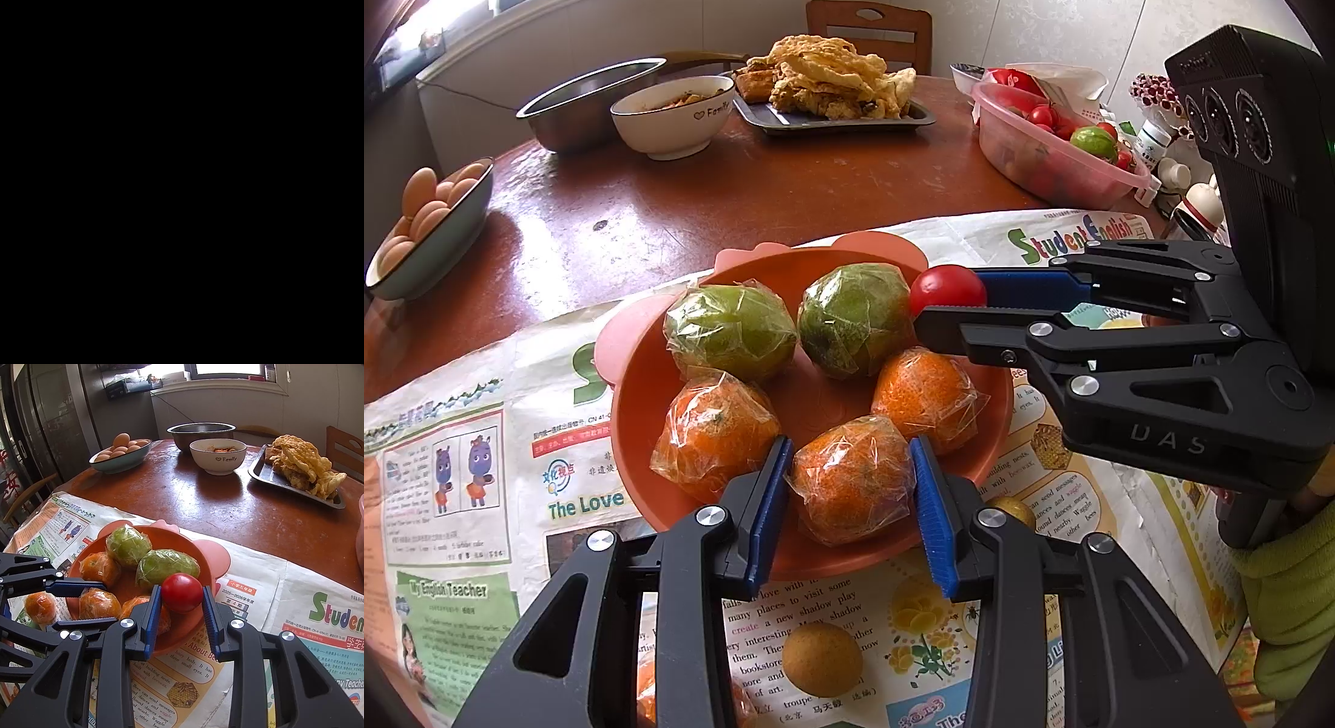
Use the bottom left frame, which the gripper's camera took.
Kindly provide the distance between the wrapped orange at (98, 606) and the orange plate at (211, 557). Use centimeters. Somewhere around 10.8 centimeters.
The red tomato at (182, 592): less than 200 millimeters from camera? Yes.
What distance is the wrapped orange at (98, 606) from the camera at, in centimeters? Somewhere near 12.0 centimeters.
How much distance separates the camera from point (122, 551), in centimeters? I'd estimate 16.1 centimeters.
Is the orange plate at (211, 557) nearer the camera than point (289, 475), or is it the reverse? The orange plate at (211, 557), by the look of it.
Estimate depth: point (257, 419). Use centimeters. Point (257, 419) sits about 78.3 centimeters away.
